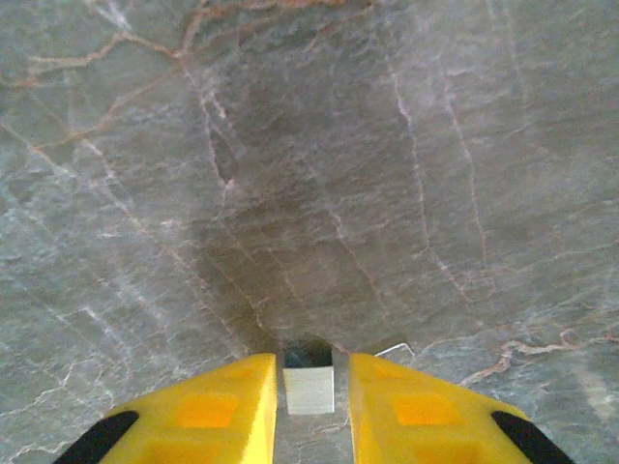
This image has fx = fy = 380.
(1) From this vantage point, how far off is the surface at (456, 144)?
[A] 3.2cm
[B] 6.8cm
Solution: B
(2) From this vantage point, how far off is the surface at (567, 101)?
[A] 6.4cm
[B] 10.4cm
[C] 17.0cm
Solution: A
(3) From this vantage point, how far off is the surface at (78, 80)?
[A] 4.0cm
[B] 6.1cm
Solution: B
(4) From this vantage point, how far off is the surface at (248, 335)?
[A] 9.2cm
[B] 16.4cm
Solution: A
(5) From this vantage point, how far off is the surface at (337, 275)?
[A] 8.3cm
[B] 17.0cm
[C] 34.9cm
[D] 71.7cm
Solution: A
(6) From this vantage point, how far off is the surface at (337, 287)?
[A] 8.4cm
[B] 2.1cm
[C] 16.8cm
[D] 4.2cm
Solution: A
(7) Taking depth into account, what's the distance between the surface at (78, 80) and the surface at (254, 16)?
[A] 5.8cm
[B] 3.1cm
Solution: B
